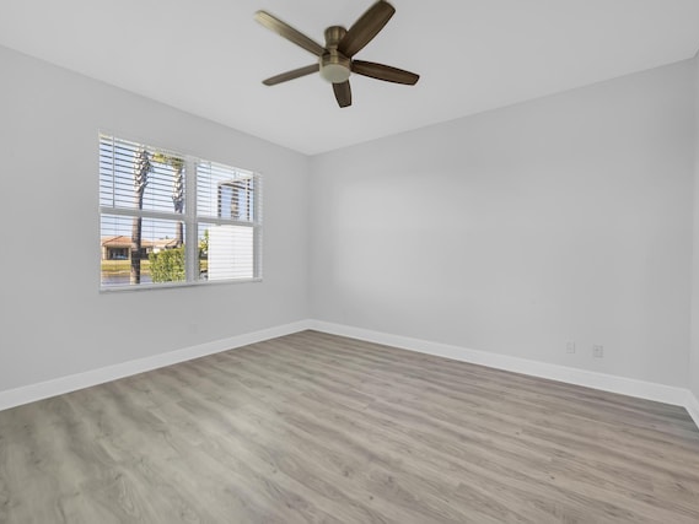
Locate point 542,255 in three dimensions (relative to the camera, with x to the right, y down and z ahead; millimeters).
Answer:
(1955, -64, 3147)

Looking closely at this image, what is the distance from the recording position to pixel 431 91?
3052mm

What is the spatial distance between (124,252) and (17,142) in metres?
1.13

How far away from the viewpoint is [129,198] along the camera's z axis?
3.10 meters

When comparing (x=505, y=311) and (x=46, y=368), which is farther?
(x=505, y=311)

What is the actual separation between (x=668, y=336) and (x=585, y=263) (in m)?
0.83

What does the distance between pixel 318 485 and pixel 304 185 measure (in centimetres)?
422

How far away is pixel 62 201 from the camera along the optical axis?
2.69 metres

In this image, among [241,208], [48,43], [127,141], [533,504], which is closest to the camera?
[533,504]

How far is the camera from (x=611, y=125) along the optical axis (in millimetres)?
2807

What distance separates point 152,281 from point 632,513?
13.2ft

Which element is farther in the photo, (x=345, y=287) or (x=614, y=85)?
(x=345, y=287)

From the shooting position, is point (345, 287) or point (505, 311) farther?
point (345, 287)

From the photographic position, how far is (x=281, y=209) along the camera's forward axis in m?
4.69

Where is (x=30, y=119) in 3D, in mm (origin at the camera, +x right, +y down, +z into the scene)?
(-2608, -1165, 2523)

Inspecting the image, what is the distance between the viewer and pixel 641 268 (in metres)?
2.69

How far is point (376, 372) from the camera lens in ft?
10.7

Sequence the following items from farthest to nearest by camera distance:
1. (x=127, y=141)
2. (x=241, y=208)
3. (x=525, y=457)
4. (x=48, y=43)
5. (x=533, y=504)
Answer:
(x=241, y=208) → (x=127, y=141) → (x=48, y=43) → (x=525, y=457) → (x=533, y=504)

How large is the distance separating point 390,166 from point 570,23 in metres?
2.33

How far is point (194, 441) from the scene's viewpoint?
202 cm

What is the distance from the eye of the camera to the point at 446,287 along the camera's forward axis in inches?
148

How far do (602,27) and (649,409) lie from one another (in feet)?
9.53

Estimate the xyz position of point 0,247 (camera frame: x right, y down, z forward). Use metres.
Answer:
(-2.71, -0.12, 2.40)
